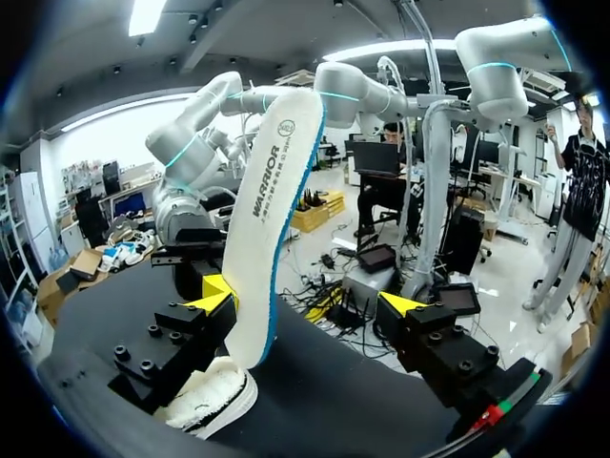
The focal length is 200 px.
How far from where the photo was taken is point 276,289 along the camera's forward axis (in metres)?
1.467

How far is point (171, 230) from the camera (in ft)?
0.773

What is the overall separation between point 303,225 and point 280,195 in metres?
2.178

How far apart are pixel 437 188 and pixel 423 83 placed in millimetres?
4897

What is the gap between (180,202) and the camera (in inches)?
10.83

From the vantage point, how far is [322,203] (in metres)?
2.482

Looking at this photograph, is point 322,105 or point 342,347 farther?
point 342,347

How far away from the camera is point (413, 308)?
0.247 ft

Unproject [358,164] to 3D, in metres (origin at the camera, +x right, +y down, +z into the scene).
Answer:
(0.399, -0.455, 1.469)

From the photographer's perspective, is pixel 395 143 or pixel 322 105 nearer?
pixel 322 105

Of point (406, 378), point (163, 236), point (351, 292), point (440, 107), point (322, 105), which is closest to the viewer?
point (322, 105)

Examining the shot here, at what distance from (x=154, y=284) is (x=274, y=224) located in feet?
1.601

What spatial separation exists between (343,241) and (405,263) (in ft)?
3.301

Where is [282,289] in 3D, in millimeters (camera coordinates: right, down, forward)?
(-185, 500, 1470)

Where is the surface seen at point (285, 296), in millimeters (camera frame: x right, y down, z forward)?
(-156, 527, 1396)

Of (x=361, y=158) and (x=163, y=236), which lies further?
(x=361, y=158)

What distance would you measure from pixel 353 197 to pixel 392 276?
8.259 feet

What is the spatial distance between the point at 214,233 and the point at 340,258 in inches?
65.02

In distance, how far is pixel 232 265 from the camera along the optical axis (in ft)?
0.537

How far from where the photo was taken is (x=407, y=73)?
341.4cm

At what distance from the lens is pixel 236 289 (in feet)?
0.520

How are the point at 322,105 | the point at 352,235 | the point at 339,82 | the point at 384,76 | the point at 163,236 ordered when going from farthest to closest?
1. the point at 352,235
2. the point at 384,76
3. the point at 339,82
4. the point at 163,236
5. the point at 322,105

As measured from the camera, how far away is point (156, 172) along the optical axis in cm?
330.3
